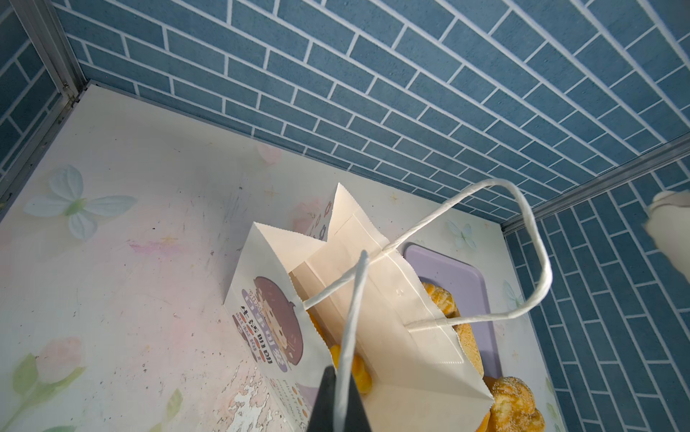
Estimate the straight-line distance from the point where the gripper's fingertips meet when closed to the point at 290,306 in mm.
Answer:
58

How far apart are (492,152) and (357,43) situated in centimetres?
43.6

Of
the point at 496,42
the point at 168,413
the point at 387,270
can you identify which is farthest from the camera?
the point at 496,42

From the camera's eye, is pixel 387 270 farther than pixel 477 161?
No

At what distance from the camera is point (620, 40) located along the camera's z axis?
40.8cm

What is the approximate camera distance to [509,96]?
0.491 meters

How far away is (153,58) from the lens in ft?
1.419

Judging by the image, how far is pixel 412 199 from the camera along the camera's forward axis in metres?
0.709

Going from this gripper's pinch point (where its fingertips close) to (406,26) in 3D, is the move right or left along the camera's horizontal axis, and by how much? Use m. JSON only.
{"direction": "right", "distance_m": 0.114}

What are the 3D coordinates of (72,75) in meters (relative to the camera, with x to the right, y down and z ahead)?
(-0.473, -0.269, 0.435)

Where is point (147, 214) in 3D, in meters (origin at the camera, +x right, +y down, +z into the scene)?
(-0.308, -0.032, 0.394)

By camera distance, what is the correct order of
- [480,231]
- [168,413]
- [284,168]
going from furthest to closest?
[480,231], [284,168], [168,413]

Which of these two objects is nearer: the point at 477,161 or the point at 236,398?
the point at 236,398

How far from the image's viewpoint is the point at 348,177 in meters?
0.627

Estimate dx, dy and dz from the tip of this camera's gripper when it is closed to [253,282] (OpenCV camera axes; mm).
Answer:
(-66, -15, 102)

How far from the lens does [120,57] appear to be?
432mm

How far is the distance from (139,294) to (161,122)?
31.2cm

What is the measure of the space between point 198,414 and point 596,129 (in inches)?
36.94

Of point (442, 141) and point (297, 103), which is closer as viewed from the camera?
point (297, 103)

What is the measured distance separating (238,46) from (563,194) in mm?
987

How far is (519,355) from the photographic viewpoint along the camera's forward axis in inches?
26.27

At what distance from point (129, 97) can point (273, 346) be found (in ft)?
1.859

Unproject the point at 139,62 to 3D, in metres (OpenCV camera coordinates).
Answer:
(-0.356, -0.292, 0.439)

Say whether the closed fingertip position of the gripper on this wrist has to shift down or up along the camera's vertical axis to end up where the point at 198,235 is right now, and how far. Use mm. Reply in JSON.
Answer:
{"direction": "up", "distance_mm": 50}

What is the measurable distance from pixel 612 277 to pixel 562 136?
400 millimetres

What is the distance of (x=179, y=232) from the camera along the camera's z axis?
40.4cm

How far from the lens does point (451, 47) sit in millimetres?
416
